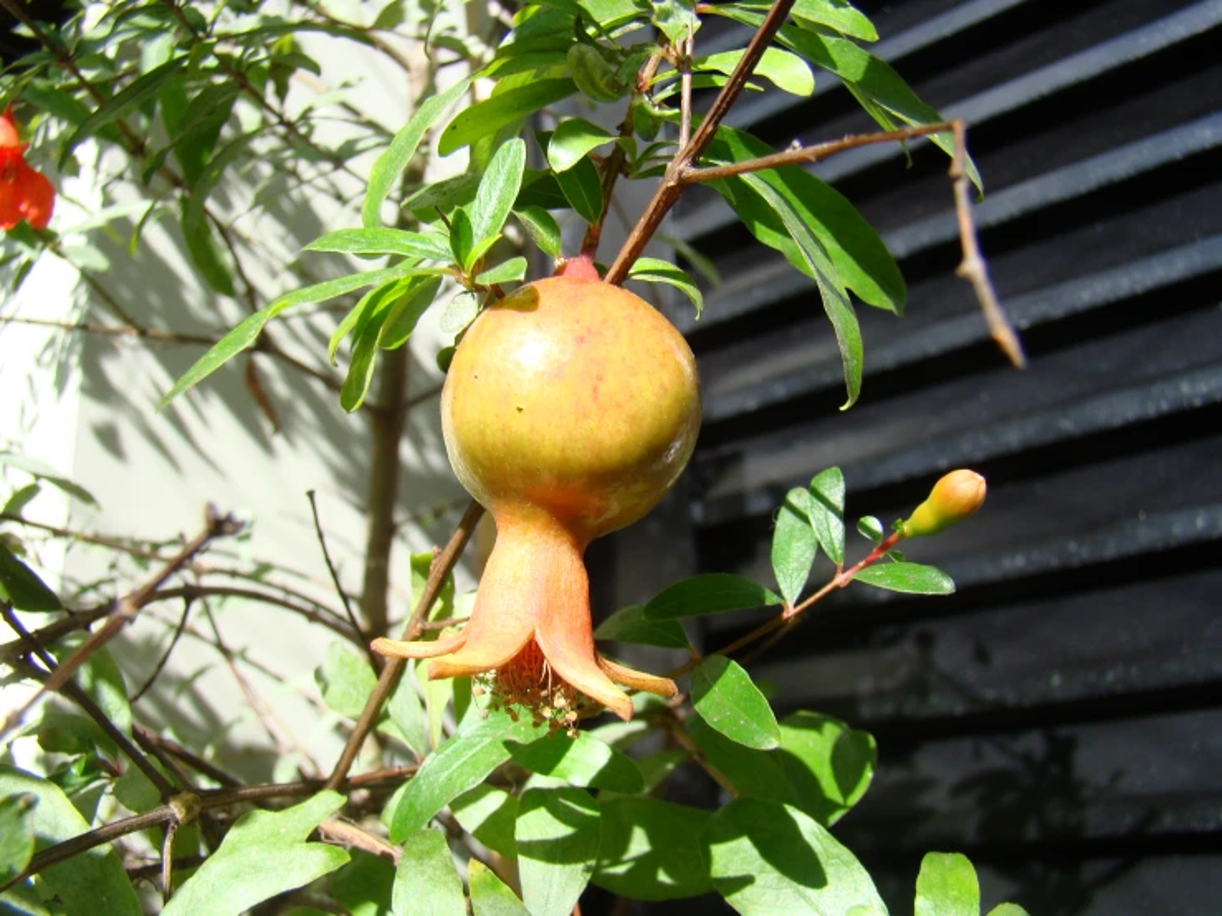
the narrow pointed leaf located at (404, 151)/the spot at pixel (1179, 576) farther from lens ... The spot at pixel (1179, 576)
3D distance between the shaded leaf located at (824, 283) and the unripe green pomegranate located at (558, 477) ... 5.5 centimetres
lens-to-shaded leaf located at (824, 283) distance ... 23.1 centimetres
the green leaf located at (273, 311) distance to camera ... 23.2 centimetres
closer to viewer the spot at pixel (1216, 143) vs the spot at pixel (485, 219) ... The spot at pixel (485, 219)
